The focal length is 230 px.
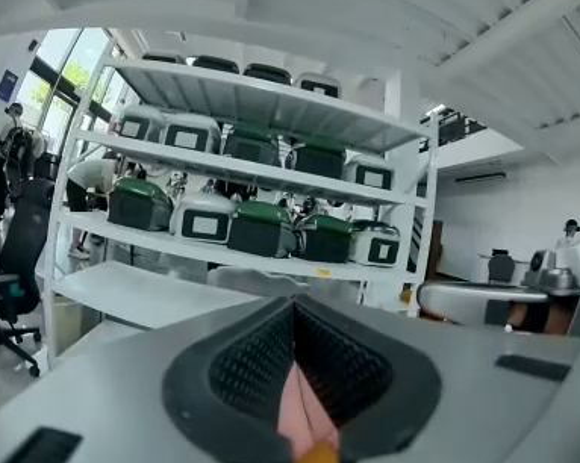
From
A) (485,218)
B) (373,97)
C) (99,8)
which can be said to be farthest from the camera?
(373,97)

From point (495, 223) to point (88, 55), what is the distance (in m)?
8.946

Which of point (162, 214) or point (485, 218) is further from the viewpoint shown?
point (485, 218)

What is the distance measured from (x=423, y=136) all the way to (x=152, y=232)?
154.2cm

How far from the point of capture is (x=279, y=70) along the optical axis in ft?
3.474

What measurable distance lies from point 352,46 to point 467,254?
440.9 centimetres

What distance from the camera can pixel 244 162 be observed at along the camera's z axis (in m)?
0.937

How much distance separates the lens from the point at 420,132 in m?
1.085

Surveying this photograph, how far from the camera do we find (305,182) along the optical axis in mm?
993

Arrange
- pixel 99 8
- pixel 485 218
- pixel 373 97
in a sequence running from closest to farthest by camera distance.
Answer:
pixel 99 8
pixel 485 218
pixel 373 97

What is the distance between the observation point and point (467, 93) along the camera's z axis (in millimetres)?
1709

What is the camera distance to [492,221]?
3439 millimetres

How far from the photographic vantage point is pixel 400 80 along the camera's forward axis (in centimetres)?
147.2

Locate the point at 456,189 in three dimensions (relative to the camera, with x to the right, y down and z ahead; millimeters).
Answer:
(3557, -732, 4214)

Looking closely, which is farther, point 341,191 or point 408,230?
point 408,230

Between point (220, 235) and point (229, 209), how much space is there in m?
0.137

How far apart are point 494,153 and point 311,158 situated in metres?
3.570

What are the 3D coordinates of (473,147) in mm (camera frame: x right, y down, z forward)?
(3128, -1260, 3081)

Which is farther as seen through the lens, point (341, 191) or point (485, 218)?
point (485, 218)

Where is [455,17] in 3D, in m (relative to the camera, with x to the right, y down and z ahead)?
(1.248, -1.472, 0.975)

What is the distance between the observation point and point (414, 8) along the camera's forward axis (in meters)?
1.015

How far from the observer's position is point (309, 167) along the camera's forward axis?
3.595 ft

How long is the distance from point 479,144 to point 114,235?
4.649m
